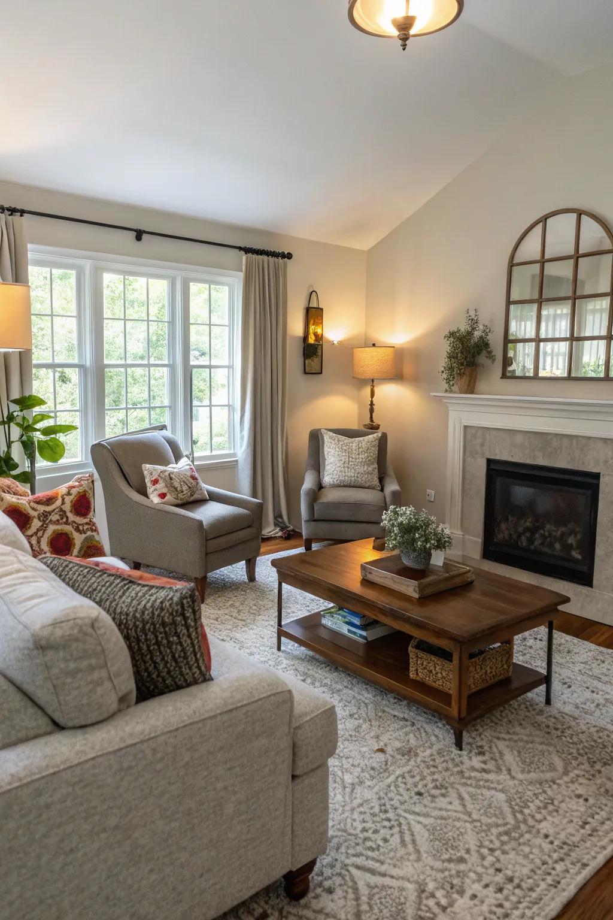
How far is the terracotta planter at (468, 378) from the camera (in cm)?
491.0
